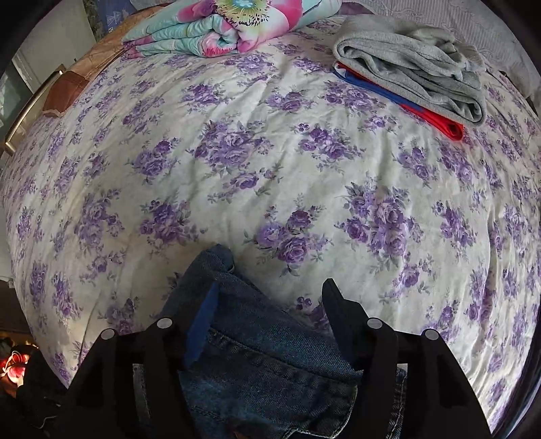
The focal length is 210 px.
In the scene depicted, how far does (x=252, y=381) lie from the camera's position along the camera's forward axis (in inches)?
4.45

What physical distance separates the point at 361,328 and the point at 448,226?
160mm

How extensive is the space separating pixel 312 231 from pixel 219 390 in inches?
5.44

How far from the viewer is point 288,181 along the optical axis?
0.566 feet

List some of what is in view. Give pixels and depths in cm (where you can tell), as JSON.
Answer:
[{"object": "folded grey garment", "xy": [416, 77]}, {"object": "denim", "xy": [257, 357], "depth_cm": 12.0}, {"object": "folded floral quilt", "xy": [219, 30]}]

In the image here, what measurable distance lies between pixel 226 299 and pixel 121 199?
0.148m

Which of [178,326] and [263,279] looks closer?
[178,326]

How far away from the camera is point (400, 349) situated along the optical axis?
2.44 inches

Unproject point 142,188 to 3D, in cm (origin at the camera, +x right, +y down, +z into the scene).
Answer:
(-12.6, -4.0, 17.1)

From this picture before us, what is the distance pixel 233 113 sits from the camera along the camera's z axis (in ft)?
0.653

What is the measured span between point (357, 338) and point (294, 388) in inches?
3.11

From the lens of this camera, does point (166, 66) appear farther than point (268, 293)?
Yes

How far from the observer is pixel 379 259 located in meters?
0.147

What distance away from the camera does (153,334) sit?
0.065m

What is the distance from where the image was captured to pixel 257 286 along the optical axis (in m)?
0.147

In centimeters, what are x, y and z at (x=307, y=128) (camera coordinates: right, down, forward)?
(3.6, -10.3, 19.0)

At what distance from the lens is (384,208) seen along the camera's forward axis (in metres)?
0.160

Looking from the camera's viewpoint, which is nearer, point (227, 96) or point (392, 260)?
point (392, 260)
